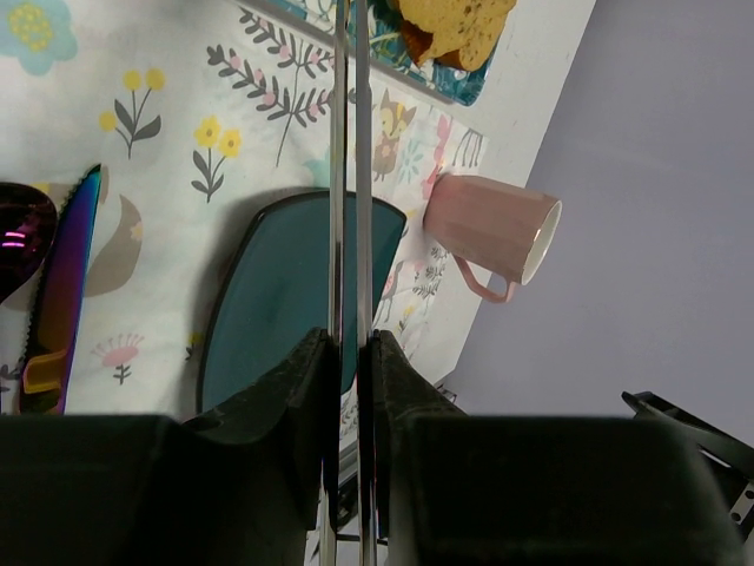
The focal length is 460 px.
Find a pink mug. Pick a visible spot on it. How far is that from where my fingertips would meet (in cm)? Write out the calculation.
Where the fingertips would meet: pixel (351, 339), depth: about 14.9 cm
Pink mug: pixel (493, 224), depth: about 40.3 cm
Forward = object depth - fingertip depth = 40.3 - 14.9 = 25.4 cm
Right of the fingertips: about 11.4 cm
Down from the fingertips: about -7.1 cm
Total distance = sqrt(forward^2 + right^2 + down^2) = sqrt(25.4^2 + 11.4^2 + (-7.1)^2) = 28.7 cm
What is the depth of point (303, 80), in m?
0.25
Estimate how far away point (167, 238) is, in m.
0.22
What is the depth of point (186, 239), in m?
0.23
